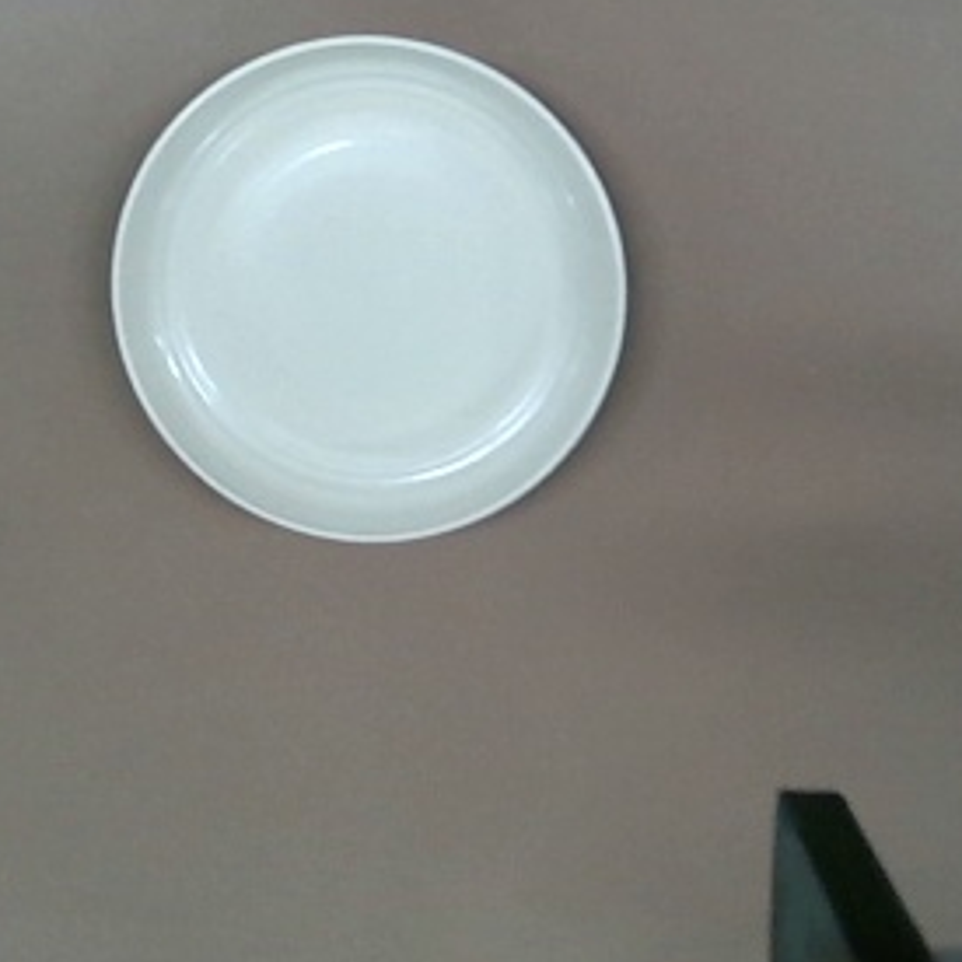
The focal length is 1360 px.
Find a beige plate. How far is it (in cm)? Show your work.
Location: (369, 288)
Edge pixels: (110, 288), (627, 288)
Size in pixels = 627 - 110 = 517 px
Real size ~ 19.9 cm
Depth = focal length * real size / size in pixels = 1360 * 19.9 / 517 = 52.3 cm
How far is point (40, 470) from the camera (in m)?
0.565
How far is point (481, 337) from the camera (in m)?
0.543
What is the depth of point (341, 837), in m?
0.594
